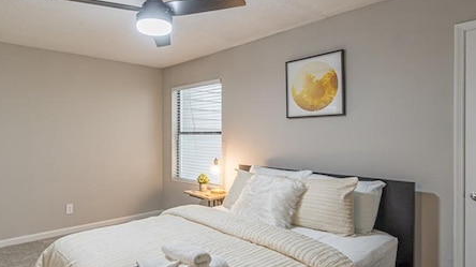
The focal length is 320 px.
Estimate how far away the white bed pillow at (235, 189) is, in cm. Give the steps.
Edge pixels: (246, 171), (224, 207)
Physical size: about 41.3 cm
Size in pixels = sqrt((246 - 224)^2 + (207 - 171)^2) = 42 px
Distance = focal length * physical size / size in pixels = 320 * 41.3 / 42 = 314.7 cm
